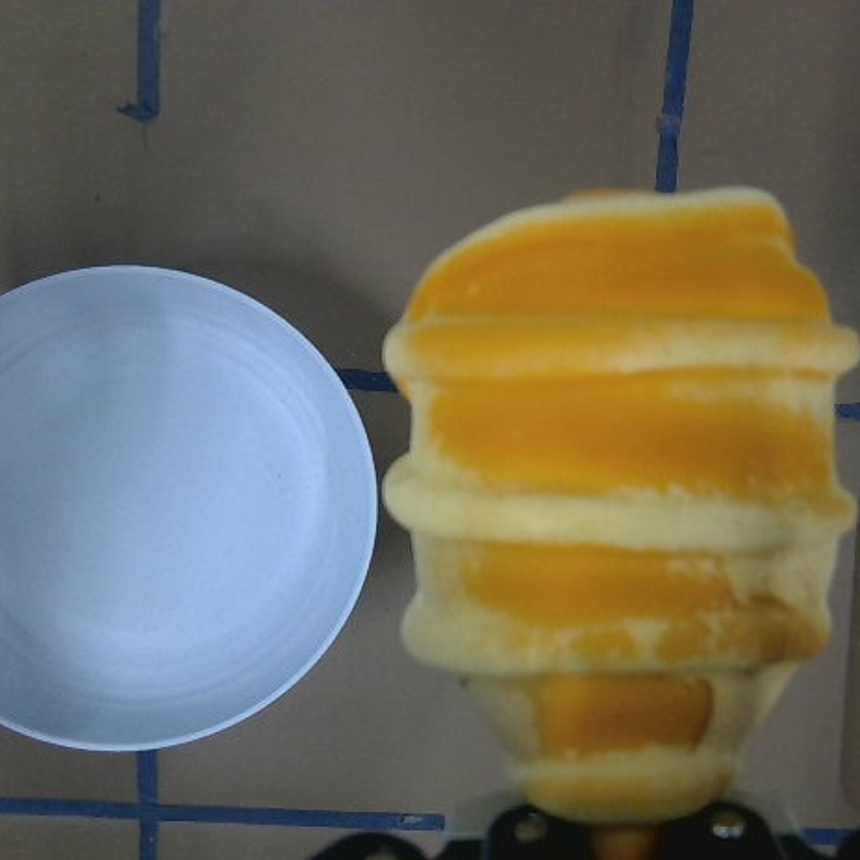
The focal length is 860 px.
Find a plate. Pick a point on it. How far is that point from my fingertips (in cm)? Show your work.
Where the fingertips would meet: pixel (604, 761), depth ≈ 16.0 cm
Plate: pixel (158, 473), depth ≈ 42.1 cm
Ahead = object depth − fingertip depth = 42.1 − 16.0 = 26.1 cm
Right of the fingertips ≈ -20.2 cm
Down from the fingertips ≈ -4.3 cm
Total distance = √(ahead² + right² + down²) = √(26.1² + (-20.2)² + (-4.3)²) = 33.3 cm
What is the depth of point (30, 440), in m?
0.412
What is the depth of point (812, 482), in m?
0.111
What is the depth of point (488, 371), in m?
0.111
